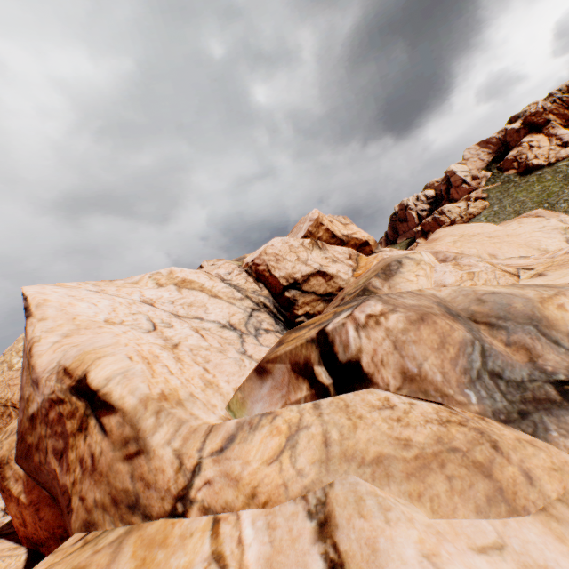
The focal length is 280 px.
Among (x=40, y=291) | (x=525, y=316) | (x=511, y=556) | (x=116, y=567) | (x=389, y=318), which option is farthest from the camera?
(x=40, y=291)

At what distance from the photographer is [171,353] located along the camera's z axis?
1092 centimetres

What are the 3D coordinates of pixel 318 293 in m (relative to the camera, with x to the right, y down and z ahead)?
(2.32, 0.63, 19.31)

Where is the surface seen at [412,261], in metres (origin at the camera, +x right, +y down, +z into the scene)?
(6.08, -1.07, 13.47)

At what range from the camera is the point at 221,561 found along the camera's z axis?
4.60 m

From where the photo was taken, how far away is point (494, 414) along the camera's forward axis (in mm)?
6770

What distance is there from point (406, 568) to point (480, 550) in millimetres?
1926

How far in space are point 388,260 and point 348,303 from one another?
636 centimetres

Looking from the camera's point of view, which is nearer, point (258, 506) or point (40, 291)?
point (258, 506)

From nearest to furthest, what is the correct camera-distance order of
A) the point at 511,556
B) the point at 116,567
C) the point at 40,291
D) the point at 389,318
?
the point at 511,556 < the point at 116,567 < the point at 389,318 < the point at 40,291

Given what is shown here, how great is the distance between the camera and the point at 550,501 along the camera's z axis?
5.21 metres

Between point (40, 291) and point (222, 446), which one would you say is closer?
point (222, 446)

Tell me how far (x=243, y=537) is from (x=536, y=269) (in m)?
16.9

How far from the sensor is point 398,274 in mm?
12594

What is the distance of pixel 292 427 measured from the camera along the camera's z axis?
6.46 metres

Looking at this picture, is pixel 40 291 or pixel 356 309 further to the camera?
pixel 40 291

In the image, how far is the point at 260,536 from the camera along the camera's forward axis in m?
4.83

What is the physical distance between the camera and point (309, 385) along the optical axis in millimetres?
7812

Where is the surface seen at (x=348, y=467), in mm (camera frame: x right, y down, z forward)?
(1272, 3655, 5691)

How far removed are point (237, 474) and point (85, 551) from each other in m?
3.51

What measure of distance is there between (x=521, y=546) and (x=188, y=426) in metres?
6.51

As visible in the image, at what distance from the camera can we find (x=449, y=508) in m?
5.23

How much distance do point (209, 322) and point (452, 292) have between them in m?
11.8
